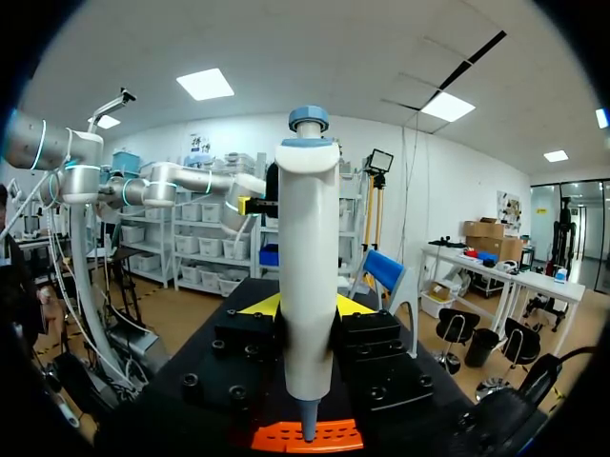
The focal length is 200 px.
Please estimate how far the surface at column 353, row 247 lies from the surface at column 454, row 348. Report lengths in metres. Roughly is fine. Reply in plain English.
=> The distance from the surface at column 353, row 247 to the surface at column 454, row 348 is 1.81 m.
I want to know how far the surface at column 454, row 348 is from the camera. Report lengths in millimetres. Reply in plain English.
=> From where the picture was taken, the surface at column 454, row 348 is about 1221 mm away.
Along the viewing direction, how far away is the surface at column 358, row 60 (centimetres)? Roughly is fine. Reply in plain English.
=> The distance between the lens and the surface at column 358, row 60 is 143 cm.
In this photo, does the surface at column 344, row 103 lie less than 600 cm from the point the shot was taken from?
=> Yes.
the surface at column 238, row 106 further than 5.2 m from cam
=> No.
